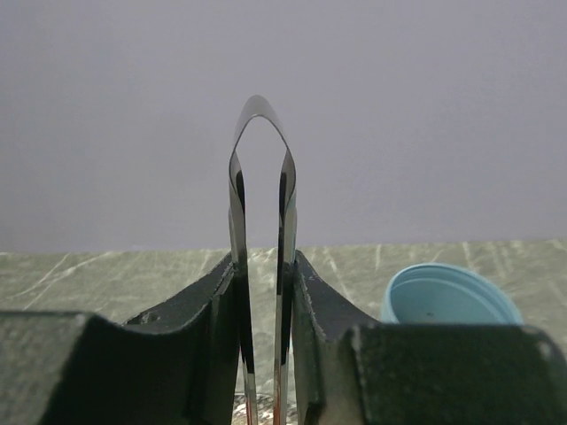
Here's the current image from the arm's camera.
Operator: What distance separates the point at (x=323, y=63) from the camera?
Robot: Looks like 16.7 in.
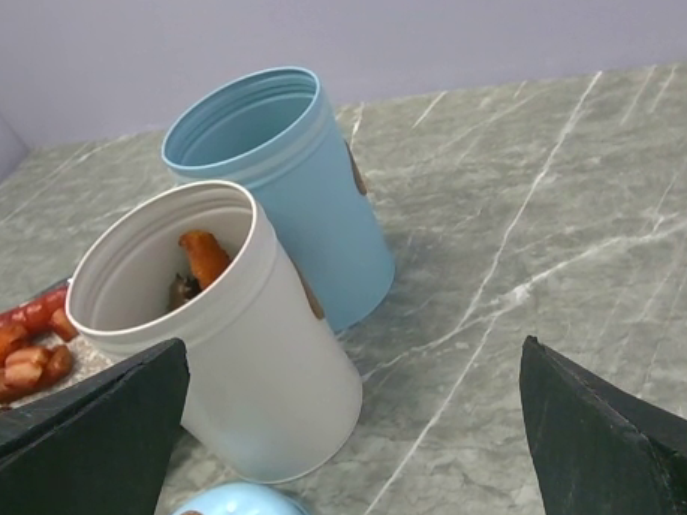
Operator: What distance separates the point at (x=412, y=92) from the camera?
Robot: Looks like 24.6 in.
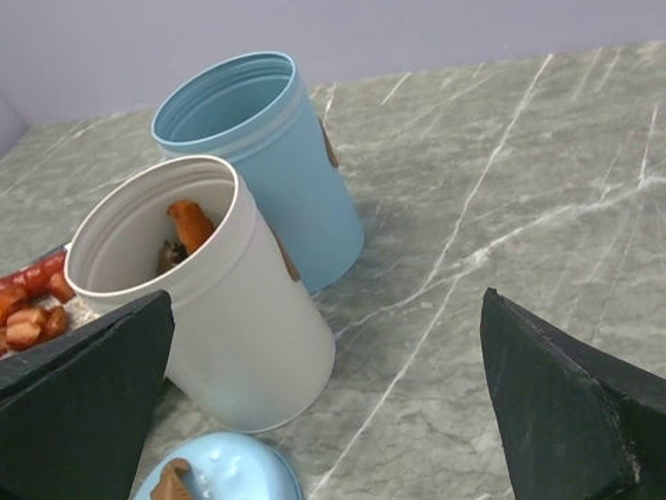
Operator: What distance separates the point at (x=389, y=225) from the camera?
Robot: Looks like 17.9 in.
